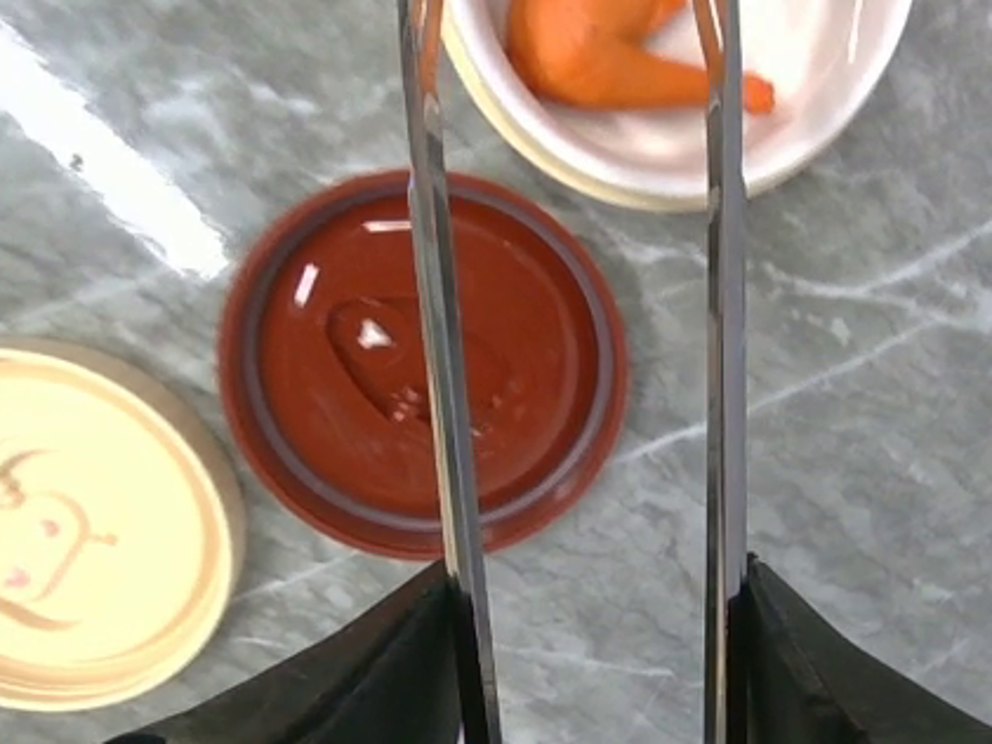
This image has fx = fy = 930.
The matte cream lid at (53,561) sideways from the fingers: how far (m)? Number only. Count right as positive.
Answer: -0.178
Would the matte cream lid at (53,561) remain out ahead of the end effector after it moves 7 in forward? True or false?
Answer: false
